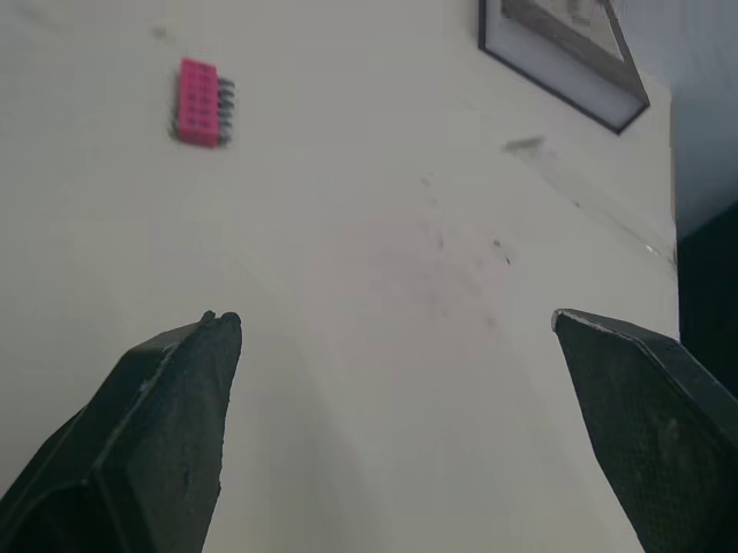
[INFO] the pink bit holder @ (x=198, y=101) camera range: 7.6 inches
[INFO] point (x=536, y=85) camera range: 14.6 inches
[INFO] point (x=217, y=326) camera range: 3.4 inches
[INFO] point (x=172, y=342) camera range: 2.9 inches
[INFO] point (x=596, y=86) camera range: 16.3 inches
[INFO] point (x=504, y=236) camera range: 10.0 inches
